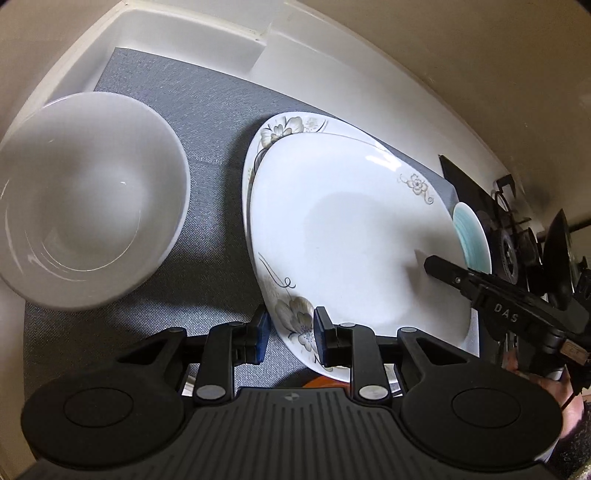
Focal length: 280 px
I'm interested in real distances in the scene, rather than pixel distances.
distance from the point at column 519, row 324 to the point at column 68, row 224? Roughly is fine.
=> I'd say 33 centimetres.
distance camera the top plate located at column 355, row 236
Roughly is fine.
=> 22 centimetres or so.
Which object lies further away from the lens, the point at column 218, row 308 or the point at column 67, row 141?
=> The point at column 218, row 308 is more distant.
Find a grey mat and give the pixel.
=> column 207, row 111
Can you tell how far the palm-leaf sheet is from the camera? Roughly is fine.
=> No palm-leaf sheet in view, so I can't say.
